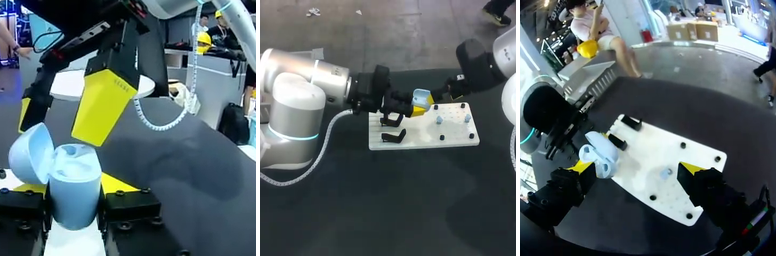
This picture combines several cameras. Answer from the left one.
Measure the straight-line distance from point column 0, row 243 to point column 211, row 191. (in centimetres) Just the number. 28.5
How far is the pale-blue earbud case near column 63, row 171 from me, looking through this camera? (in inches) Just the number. 3.3
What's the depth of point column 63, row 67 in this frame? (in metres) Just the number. 0.193
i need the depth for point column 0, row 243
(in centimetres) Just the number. 4.8
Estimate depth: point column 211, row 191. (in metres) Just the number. 0.264
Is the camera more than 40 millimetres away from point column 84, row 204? Yes.
